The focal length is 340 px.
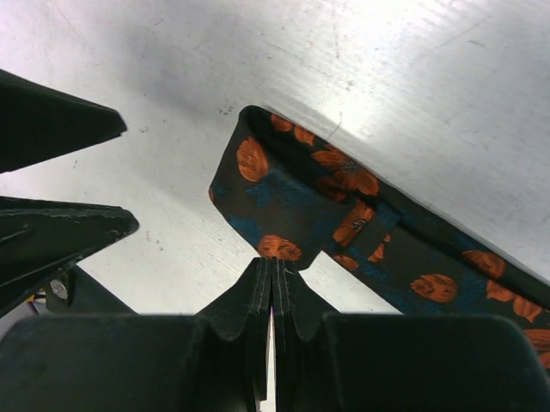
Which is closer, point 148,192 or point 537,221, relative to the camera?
point 537,221

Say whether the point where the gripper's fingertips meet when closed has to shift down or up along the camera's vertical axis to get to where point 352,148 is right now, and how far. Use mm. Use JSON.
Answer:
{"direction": "up", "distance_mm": 51}

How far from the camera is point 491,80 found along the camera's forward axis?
152 millimetres

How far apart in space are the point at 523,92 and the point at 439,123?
35mm

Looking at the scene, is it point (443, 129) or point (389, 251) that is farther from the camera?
point (389, 251)

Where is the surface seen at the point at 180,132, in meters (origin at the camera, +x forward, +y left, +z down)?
(0.244, 0.067, -0.052)

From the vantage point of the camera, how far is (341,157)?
0.639 feet

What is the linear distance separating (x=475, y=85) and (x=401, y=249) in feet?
0.295

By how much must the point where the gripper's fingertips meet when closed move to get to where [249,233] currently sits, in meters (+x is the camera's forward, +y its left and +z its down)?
(0.041, 0.010, -0.003)

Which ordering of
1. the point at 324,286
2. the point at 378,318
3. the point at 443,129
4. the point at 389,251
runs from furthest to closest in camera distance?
the point at 324,286 → the point at 389,251 → the point at 443,129 → the point at 378,318

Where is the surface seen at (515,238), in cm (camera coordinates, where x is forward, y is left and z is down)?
(17.4, -12.6, 1.7)

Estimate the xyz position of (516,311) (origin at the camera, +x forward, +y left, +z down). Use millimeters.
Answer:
(175, -128, 56)

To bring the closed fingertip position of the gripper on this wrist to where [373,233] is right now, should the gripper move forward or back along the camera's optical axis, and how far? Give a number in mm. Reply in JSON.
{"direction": "forward", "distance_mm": 43}

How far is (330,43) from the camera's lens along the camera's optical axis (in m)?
0.176

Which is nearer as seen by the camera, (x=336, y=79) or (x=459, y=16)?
(x=459, y=16)

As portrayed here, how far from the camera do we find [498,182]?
167 millimetres

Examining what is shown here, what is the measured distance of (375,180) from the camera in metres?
0.190

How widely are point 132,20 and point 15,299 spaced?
186 mm

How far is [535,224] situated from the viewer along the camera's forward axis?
0.167 meters

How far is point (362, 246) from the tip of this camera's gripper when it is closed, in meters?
0.075

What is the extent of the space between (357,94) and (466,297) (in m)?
0.125

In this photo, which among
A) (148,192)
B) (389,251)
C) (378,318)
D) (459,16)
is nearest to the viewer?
(378,318)

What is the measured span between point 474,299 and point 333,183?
0.099 meters

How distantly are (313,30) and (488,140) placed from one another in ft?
0.341

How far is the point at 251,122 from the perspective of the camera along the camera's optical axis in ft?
0.650

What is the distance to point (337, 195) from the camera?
19.6cm

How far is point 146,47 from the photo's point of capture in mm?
227
